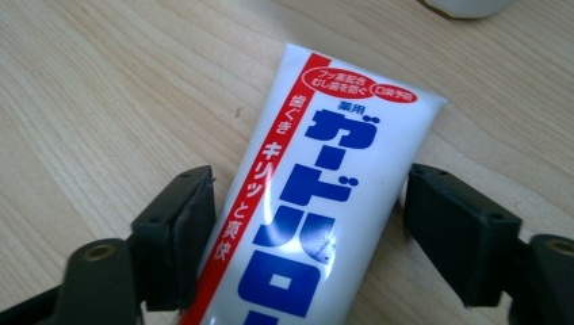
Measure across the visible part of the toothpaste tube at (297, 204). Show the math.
Physical size ≈ 4.6 cm
Endpoints: (234, 179), (378, 237)
Size in pixels = sqrt((378 - 234)^2 + (237 - 179)^2) = 155 px
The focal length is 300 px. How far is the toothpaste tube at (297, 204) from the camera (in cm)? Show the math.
Distance from the camera = focal length * physical size / size in pixels = 300 * 4.6 / 155 = 8.9 cm
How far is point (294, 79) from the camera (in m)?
0.103
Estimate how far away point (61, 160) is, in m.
0.110
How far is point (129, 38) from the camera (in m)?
0.122
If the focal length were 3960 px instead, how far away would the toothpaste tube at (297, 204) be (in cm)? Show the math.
Distance from the camera = focal length * physical size / size in pixels = 3960 * 4.6 / 155 = 117.5 cm
